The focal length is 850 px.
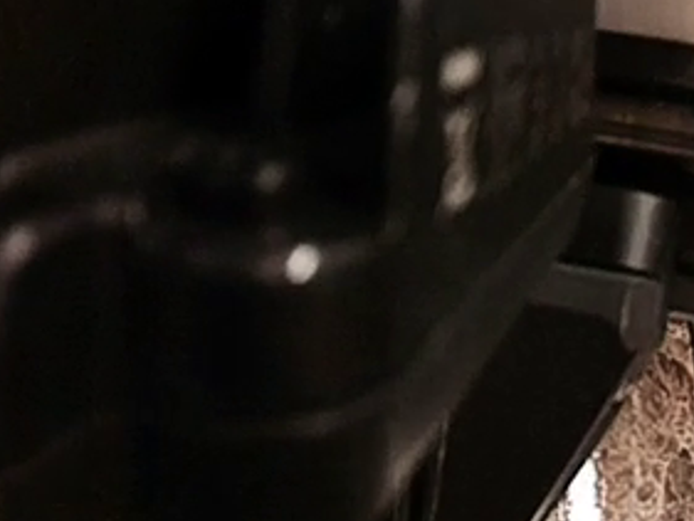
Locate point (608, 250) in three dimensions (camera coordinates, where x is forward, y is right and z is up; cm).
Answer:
(8.9, 2.8, 0.1)

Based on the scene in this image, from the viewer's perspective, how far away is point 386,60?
0.034m

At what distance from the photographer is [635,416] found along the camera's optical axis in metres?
0.296

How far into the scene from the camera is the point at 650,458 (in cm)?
28.7

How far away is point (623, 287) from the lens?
3.45 inches

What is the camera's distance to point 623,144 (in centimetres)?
9.4

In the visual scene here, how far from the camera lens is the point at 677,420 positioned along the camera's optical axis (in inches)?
11.65

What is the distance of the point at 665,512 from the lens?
0.900 ft

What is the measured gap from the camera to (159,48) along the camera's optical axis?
0.111ft

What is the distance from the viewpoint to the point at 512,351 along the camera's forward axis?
93 mm
